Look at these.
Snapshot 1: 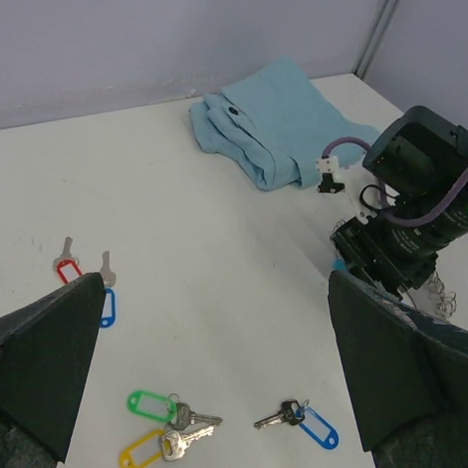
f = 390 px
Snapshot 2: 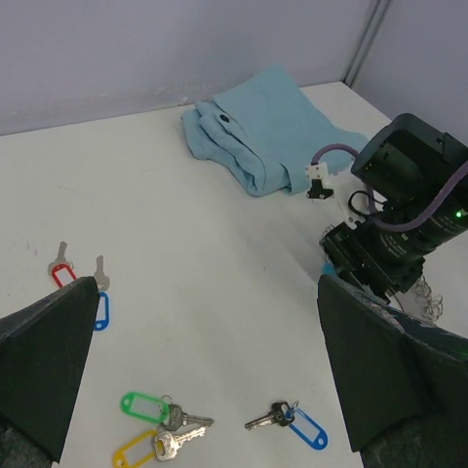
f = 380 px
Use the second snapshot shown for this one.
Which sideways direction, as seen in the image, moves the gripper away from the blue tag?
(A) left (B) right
(A)
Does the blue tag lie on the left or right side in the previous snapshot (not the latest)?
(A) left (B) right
(B)
